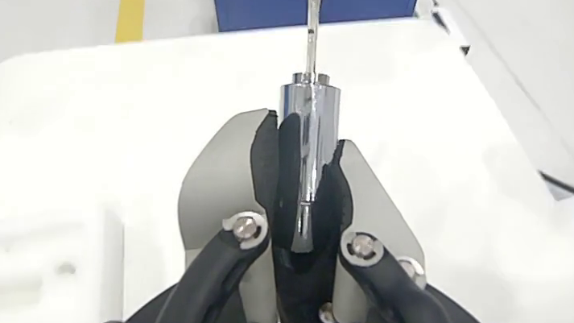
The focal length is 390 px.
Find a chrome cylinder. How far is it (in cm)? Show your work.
Pixel: (314, 101)
Edges: (305, 252), (311, 78)
Span in pixels = sqrt((311 - 305)**2 + (252 - 78)**2) = 174 px
True span ~ 5.0 cm
Distance = focal length * true span / span in pixels = 390 * 5.0 / 174 = 11.2 cm
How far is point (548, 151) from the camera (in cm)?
122.1
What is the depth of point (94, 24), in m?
1.447
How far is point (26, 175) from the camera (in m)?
0.372
